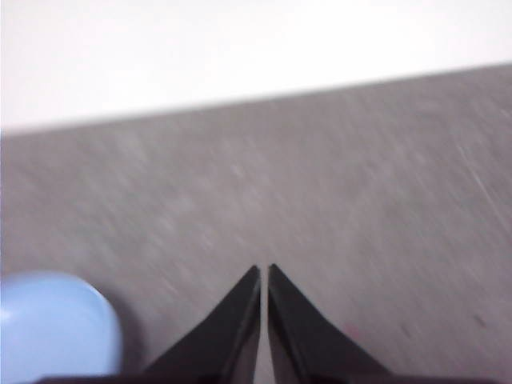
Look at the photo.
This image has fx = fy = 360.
how much further forward from the fingertips to the blue plate at x=52, y=324
Don't use digits. Answer: Fourteen centimetres.
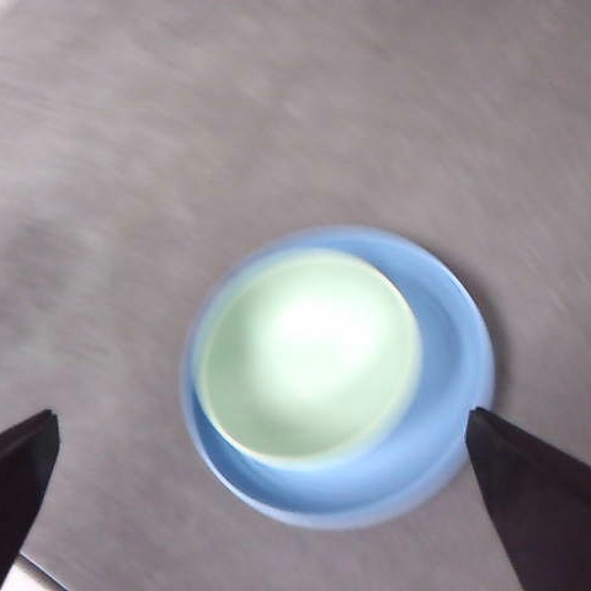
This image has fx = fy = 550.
how much further forward from the fingertips to the plate at x=450, y=420
Don't use digits. Answer: Nineteen centimetres.
